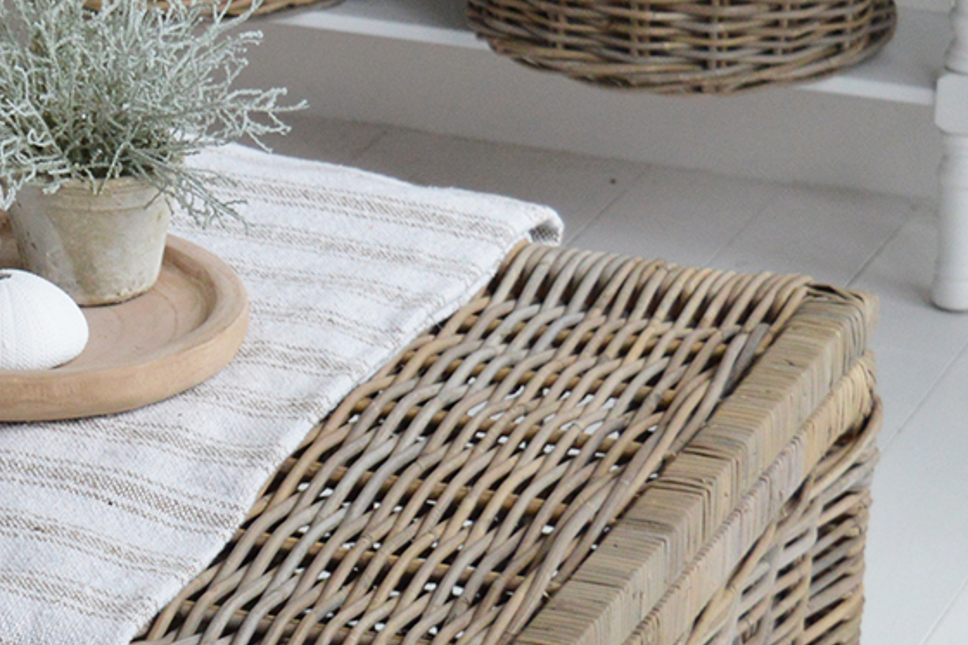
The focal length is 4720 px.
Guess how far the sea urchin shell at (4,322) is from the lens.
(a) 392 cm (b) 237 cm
(b) 237 cm
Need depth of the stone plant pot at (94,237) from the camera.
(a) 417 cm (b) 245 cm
(b) 245 cm
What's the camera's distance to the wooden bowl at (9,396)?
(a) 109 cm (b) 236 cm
(b) 236 cm
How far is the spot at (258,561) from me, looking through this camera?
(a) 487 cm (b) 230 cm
(b) 230 cm
